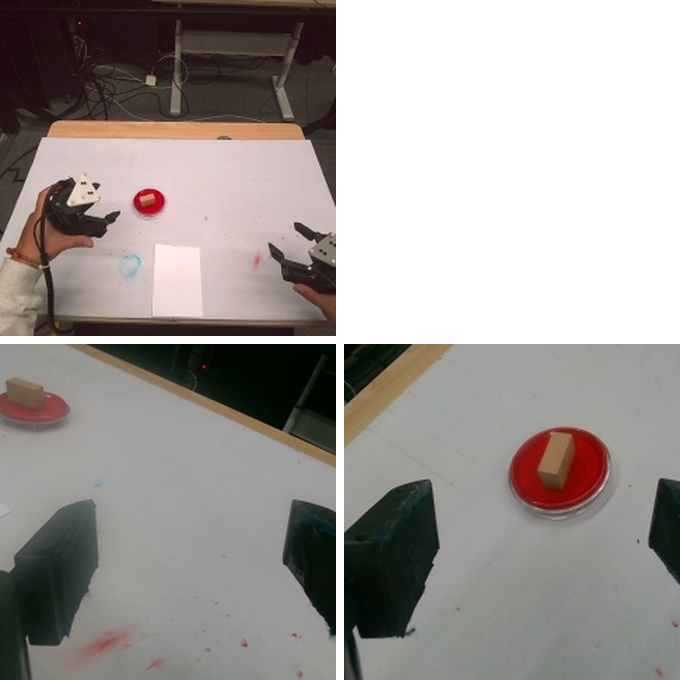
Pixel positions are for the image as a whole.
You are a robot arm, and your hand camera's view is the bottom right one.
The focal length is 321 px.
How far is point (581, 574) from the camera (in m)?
0.220
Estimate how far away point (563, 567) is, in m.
0.226
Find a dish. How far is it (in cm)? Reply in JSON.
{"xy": [589, 475], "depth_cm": 23.9}
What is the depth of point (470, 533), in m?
0.259
